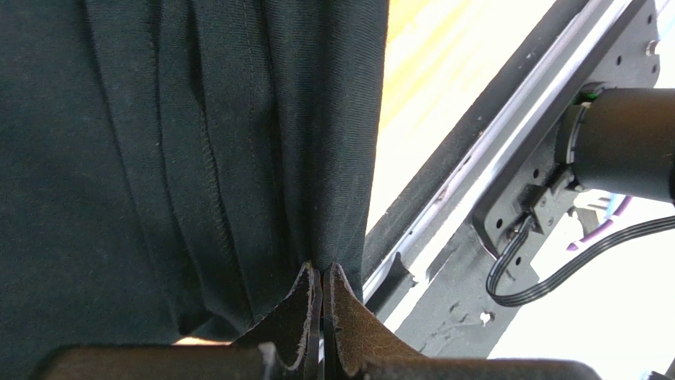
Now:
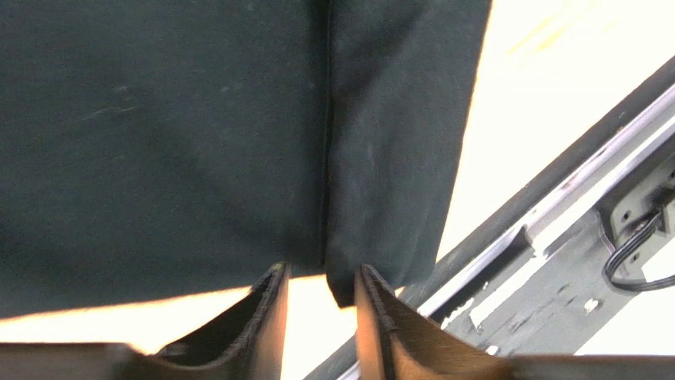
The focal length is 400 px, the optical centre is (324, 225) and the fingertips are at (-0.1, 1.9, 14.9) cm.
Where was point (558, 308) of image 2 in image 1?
[452, 329]
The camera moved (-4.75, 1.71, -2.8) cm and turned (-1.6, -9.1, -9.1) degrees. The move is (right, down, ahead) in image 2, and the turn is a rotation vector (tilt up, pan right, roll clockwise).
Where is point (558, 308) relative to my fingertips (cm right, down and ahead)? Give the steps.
In image 1: (452, 329)
Lens distortion: small
With the camera's turn undone = (452, 329) rotated by (1.6, 9.1, 9.1) degrees = (506, 348)
Parallax in x = 506 - 558 = -52 px
Pixels from centre = 506 - 324 = 182 px
Depth = (focal length * move right - pixels from centre * move ahead) / parallax = (400 * (-4.75) - 182 * (-2.8)) / (-52) = (-1900 - (-509.6)) / (-52) = -1390.4 / (-52) = 26.7 cm
Right of the camera ≈ 15.8 cm
Down from the camera ≈ 5.6 cm
From the fingertips = (right, down, depth) - fingertips = (15.8, 5.6, 26.7) - (-0.1, 1.9, 14.9) = (15.9, 3.7, 11.8) cm
Is that point where the fingertips would close? no
